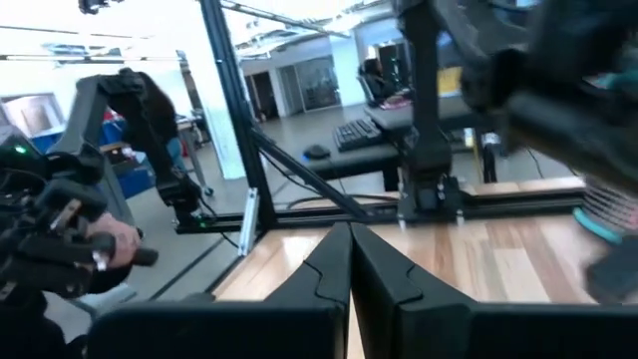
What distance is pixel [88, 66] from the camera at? 4.33 m
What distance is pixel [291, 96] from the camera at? 4.96 m
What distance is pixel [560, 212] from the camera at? 0.56 m
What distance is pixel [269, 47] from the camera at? 4.80 m
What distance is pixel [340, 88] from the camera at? 4.93 m
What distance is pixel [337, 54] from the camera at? 4.81 m
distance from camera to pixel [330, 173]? 0.98 m
